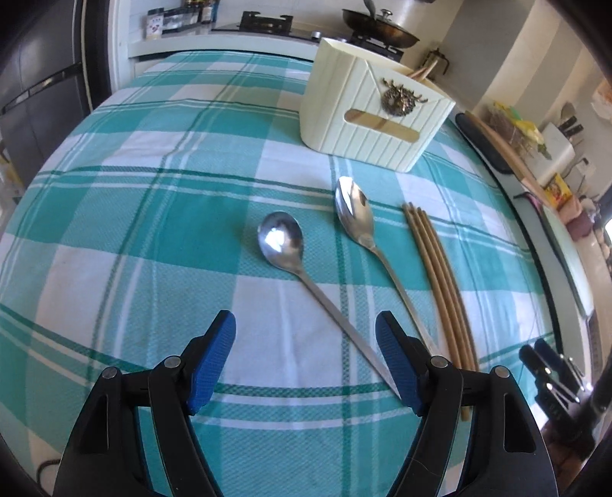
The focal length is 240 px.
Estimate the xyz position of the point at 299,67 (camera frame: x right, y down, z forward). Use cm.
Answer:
(-1.0, -45.6, 44.8)

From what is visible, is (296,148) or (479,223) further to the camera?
(479,223)

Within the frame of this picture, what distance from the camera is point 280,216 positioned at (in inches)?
6.55

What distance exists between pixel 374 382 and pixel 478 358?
0.13 metres

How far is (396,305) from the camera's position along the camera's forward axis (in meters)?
0.18

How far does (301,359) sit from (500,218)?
0.44 m

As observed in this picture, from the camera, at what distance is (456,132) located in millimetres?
522

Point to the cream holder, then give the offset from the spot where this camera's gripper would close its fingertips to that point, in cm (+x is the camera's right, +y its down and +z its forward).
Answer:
(373,111), offset (7.3, -18.3, 7.7)

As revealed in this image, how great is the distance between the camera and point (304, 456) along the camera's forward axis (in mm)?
105

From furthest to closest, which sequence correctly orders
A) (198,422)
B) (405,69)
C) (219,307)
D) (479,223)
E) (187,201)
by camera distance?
1. (479,223)
2. (405,69)
3. (187,201)
4. (219,307)
5. (198,422)

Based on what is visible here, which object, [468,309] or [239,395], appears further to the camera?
[468,309]

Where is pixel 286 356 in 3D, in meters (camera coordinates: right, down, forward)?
(-0.011, 0.065, 0.140)

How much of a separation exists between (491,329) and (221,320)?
0.881 ft

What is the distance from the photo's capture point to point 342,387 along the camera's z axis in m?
0.14

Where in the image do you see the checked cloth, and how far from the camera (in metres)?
(153, 214), 0.165 metres

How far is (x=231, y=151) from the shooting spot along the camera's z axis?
22.5 centimetres

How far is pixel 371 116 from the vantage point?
0.21 meters

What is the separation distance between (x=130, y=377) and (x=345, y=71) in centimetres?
26.3

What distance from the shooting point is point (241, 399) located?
0.12m
